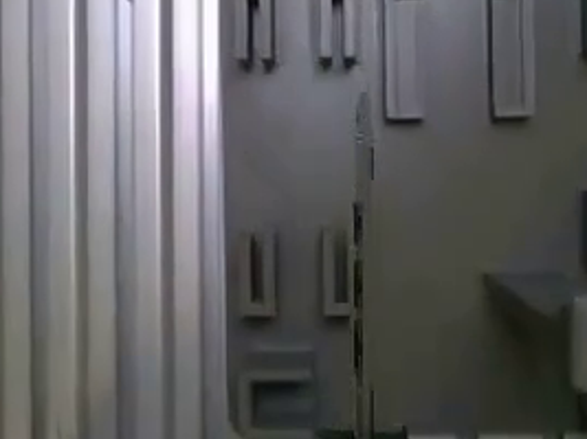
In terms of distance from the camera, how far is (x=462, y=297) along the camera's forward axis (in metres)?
0.390

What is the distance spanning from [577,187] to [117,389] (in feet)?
0.749

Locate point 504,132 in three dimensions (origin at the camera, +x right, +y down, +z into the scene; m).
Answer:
(0.094, -0.039, 0.384)

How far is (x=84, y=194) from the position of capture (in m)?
0.402

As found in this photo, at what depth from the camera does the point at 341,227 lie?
0.388 metres

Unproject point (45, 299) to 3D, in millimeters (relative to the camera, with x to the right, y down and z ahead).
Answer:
(-115, 37, 404)

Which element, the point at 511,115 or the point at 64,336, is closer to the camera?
the point at 511,115

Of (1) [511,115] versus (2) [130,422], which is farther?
(2) [130,422]

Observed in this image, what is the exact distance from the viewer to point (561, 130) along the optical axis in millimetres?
384

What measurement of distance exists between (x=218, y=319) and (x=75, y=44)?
14.3 centimetres

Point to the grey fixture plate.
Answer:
(449, 216)

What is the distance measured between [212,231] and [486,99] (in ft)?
0.451

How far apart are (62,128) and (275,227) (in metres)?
0.109

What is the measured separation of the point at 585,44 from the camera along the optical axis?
0.375 meters

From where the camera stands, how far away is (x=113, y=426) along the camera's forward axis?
0.404m

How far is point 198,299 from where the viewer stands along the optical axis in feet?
1.314

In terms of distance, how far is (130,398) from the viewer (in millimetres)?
403
